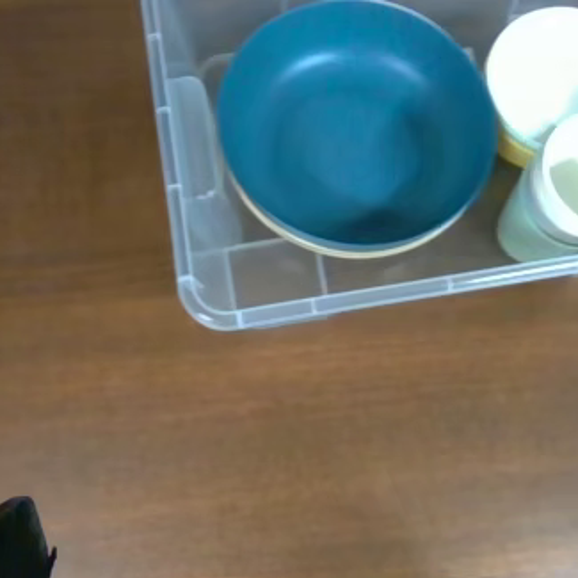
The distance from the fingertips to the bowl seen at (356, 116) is 16.7 in.
